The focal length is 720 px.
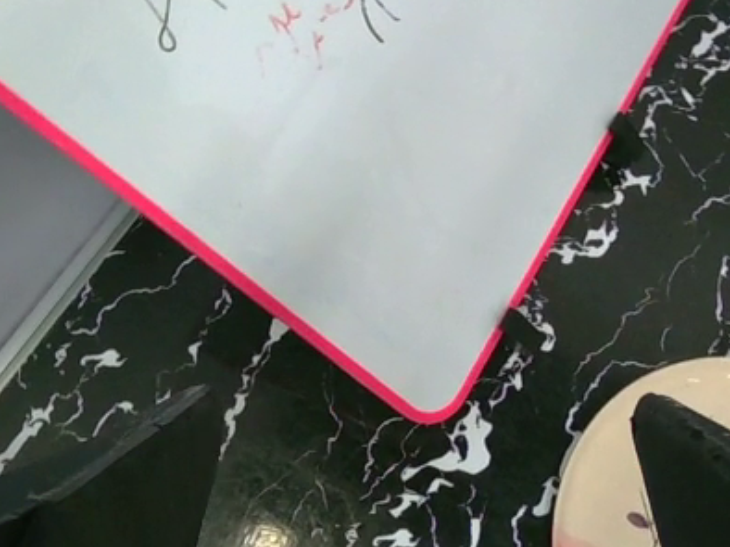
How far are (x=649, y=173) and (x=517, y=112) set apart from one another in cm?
11.7

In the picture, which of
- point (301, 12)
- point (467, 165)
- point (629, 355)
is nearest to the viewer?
point (301, 12)

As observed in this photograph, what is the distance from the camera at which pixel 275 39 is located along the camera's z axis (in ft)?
1.046

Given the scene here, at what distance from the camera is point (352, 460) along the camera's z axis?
389mm

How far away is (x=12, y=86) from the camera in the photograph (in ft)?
0.881

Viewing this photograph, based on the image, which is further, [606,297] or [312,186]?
[606,297]

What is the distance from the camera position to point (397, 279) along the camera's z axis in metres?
0.353

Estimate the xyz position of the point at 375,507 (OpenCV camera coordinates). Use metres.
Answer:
(0.005, 0.124, 0.379)

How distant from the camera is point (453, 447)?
1.277 ft

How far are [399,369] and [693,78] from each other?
299mm

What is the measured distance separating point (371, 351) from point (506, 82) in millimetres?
162

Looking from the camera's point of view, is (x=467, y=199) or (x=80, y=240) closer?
(x=467, y=199)

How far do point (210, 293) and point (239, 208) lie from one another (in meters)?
0.127

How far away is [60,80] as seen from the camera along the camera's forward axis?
27.6 centimetres

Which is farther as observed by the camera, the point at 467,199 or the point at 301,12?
the point at 467,199

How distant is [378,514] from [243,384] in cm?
10.3

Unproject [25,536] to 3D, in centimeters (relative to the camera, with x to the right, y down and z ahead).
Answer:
(-3.8, 2.9, 8.2)

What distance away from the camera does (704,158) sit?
454 mm

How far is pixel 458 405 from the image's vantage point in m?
0.372

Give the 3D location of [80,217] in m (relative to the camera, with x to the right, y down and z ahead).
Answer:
(-0.162, -0.031, 0.434)

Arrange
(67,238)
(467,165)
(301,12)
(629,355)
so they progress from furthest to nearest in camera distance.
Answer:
(67,238) → (629,355) → (467,165) → (301,12)

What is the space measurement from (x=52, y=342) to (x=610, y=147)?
13.67 inches

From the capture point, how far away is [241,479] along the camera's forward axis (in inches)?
15.23
